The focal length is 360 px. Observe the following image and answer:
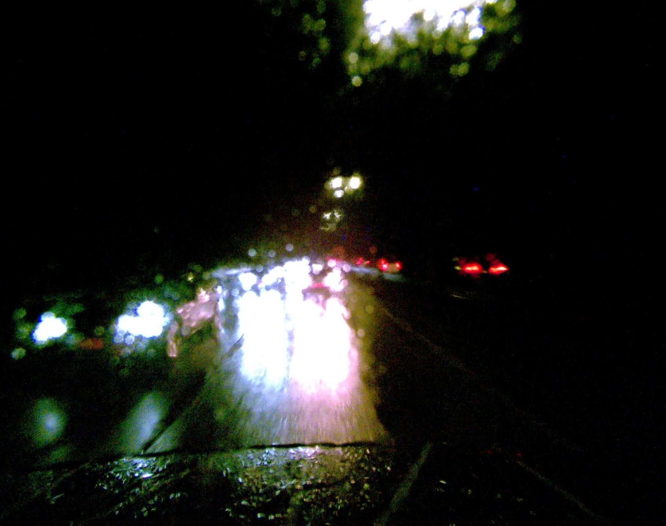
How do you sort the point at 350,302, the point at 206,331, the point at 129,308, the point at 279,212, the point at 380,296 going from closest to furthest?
the point at 129,308
the point at 206,331
the point at 350,302
the point at 380,296
the point at 279,212

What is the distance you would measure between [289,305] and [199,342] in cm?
563

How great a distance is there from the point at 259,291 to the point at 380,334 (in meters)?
13.1

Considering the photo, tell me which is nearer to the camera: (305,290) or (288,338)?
(288,338)

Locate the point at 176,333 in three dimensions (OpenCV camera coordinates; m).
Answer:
(-2.62, 1.19, 5.89)

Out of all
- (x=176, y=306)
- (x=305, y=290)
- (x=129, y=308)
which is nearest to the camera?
(x=129, y=308)

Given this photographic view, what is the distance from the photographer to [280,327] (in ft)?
28.7

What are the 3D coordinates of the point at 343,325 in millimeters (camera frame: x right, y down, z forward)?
(264, 1556, 8991)

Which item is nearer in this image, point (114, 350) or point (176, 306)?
point (114, 350)

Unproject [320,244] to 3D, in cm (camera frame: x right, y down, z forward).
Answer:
(-56, -82, 1607)

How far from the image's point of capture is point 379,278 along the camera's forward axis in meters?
19.5

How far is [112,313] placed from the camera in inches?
196

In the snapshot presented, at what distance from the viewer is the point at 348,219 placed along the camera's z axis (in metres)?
41.4

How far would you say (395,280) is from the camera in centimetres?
1604

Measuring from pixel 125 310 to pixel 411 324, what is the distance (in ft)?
20.6

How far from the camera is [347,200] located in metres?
41.4

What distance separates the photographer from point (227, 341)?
759cm

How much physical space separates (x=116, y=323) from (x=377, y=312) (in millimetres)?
7540

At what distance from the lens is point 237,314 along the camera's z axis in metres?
11.2

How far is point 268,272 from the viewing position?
20058 millimetres

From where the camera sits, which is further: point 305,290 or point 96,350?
point 305,290

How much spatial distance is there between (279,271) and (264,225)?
133ft

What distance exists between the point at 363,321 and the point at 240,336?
3.25m
